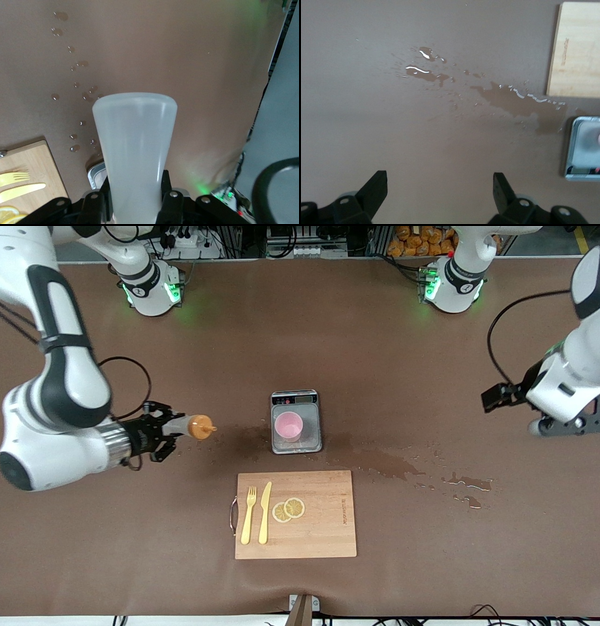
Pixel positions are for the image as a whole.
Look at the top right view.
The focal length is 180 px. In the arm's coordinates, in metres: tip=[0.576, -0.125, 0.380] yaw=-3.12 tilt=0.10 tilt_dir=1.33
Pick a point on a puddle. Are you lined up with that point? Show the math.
Puddle: pixel (511, 100)
Going straight down, the gripper lands at: (451, 110)
Offset right in the image ≈ 0.176 m
Offset up in the image ≈ 0.028 m
Image right, in the arm's axes = (cos(yaw), sin(yaw)) = (cos(-3.12), sin(-3.12)) = (-1.000, -0.022)
Image up, in the arm's axes = (-sin(yaw), cos(yaw)) = (0.022, -1.000)
Move = offset right × image right + offset up × image up = 0.176 × (-1.000, -0.022) + 0.028 × (0.022, -1.000) = (-0.175, -0.032) m
Target = tip + move = (0.576, -0.125) + (-0.175, -0.032) = (0.401, -0.157) m
Length of the move = √((-0.175)² + (-0.032)²) = 0.178 m
Lined up (within 0.02 m)? 0.178 ≥ 0.02, so no
